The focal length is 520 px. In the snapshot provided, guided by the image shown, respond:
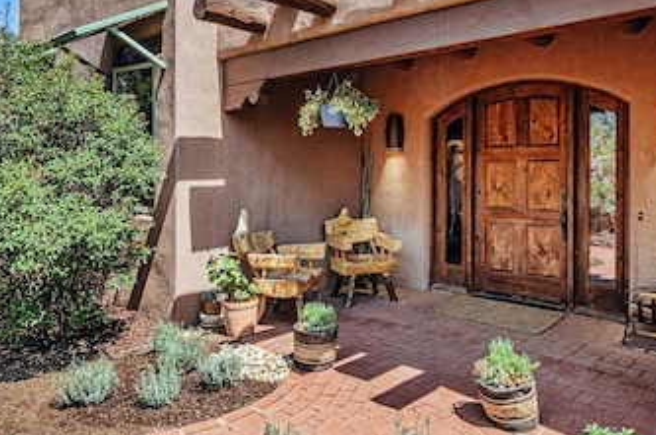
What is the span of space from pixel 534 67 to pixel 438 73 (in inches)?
46.8

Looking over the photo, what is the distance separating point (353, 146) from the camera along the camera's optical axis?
769 centimetres

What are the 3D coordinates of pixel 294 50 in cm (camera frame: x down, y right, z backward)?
(-174, -36, -528)

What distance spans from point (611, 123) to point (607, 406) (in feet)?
11.2

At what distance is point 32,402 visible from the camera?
3880 millimetres

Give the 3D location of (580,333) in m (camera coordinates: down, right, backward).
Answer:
(1.12, 2.47, -5.63)

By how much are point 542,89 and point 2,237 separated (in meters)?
5.92

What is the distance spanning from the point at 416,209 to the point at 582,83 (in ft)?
8.02

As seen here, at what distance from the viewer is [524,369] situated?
3.65 metres

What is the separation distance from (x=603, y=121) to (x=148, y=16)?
540cm

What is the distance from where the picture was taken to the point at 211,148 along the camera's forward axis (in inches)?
232

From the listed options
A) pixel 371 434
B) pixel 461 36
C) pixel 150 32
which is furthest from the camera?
pixel 150 32

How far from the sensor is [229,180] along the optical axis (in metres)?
6.05

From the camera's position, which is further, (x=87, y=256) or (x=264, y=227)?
(x=264, y=227)

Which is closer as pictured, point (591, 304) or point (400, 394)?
point (400, 394)

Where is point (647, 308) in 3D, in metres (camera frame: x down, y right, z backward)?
(0.82, 2.96, -5.36)

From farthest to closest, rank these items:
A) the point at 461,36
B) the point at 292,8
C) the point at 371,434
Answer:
the point at 292,8, the point at 461,36, the point at 371,434

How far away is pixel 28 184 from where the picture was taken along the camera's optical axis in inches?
169

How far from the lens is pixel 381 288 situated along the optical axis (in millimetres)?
7288

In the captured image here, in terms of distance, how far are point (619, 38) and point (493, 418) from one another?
4297 mm

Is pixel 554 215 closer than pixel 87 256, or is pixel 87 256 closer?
pixel 87 256

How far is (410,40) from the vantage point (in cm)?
449

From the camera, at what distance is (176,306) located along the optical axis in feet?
18.5
